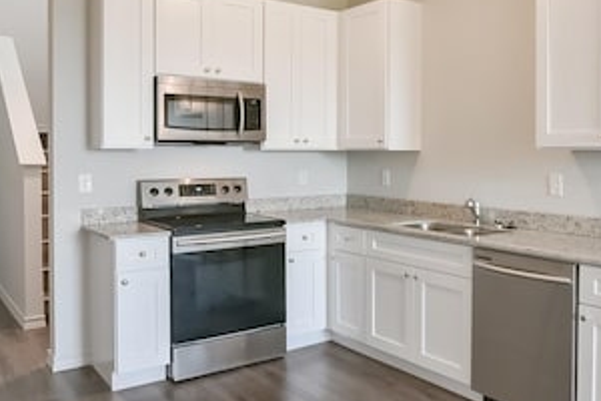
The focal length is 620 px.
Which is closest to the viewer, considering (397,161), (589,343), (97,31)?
(589,343)

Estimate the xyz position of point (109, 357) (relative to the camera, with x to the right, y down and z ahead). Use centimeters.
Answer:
(-105, 87, 377)

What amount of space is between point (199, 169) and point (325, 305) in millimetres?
1281

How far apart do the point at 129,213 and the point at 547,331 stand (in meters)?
2.70

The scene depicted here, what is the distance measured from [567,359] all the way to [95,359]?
2.79m

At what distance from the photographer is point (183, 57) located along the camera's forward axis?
3.96 metres

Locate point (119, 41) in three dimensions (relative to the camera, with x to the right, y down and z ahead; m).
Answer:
(-1.05, -0.95, 3.77)

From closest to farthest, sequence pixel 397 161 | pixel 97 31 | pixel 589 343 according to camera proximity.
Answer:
pixel 589 343 → pixel 97 31 → pixel 397 161

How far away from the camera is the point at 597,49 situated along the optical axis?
2781mm

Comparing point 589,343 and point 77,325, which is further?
point 77,325

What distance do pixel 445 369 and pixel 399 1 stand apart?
2.41 metres

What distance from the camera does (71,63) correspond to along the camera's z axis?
3980 millimetres

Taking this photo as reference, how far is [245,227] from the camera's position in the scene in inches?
154

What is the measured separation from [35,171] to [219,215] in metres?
1.65

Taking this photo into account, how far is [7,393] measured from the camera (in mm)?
3793

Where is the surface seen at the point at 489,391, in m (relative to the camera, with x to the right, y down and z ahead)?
(0.97, 0.96, 3.15)

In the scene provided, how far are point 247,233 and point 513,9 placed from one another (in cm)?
213

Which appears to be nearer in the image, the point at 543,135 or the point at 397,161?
the point at 543,135

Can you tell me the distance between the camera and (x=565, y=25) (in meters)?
2.91

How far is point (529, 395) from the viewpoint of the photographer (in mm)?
2935

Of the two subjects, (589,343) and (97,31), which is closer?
(589,343)

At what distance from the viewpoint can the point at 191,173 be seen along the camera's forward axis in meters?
4.41

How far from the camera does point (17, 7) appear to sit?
21.4 ft
